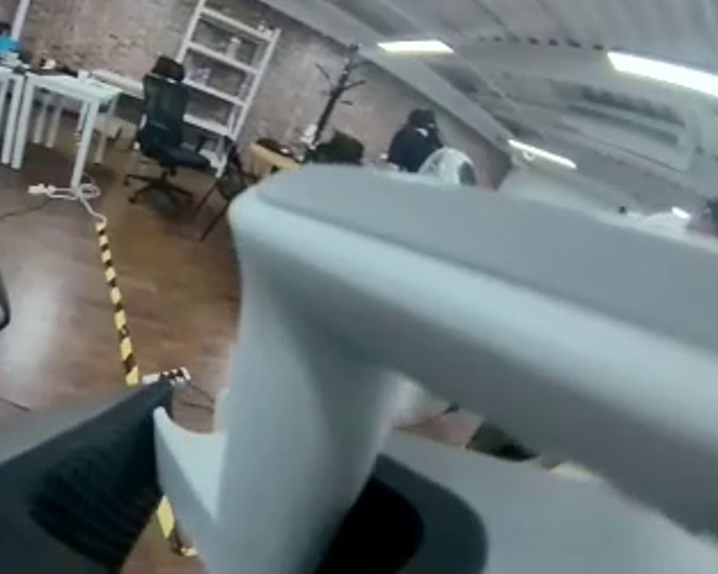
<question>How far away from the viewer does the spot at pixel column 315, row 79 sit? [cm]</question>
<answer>439 centimeters</answer>
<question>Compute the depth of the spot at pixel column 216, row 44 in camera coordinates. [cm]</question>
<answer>333 centimeters</answer>
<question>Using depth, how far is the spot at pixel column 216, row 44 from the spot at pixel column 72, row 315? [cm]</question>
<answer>385 centimeters</answer>
